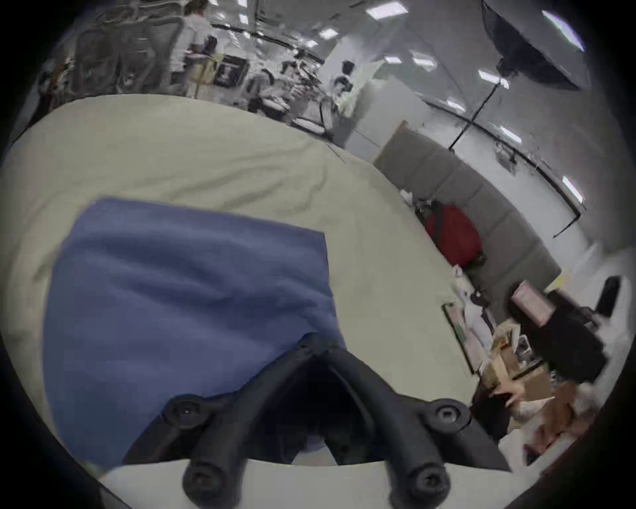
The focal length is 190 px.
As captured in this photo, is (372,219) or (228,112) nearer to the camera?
(372,219)

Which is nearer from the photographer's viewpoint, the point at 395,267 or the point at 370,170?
the point at 395,267

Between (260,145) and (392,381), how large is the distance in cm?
52.6

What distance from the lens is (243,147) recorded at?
0.35 m

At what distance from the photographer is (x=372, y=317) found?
218 millimetres

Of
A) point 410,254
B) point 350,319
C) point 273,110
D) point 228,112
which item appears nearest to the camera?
point 350,319

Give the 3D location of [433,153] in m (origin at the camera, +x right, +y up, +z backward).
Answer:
(0.575, 0.507, -0.744)

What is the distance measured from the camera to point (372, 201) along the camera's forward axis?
525 mm

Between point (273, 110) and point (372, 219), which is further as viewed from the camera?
point (273, 110)

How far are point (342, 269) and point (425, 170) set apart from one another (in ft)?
2.82

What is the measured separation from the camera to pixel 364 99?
8.111 ft

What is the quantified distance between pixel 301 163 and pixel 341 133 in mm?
3219

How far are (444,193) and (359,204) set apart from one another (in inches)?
22.22

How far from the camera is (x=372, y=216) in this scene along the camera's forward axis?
436mm

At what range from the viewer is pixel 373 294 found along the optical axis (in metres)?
0.25

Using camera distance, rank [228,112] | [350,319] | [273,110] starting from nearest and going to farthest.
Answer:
[350,319] → [228,112] → [273,110]

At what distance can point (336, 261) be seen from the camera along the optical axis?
0.825 ft

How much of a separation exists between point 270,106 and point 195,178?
139.15 inches

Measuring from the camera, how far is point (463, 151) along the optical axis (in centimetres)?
431.2

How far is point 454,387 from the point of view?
0.20 metres

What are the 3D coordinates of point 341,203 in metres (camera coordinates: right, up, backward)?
(0.049, 0.108, -0.389)

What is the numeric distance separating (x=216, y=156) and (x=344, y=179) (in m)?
0.36

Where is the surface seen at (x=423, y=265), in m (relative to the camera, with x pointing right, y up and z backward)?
(0.258, -0.025, -0.417)
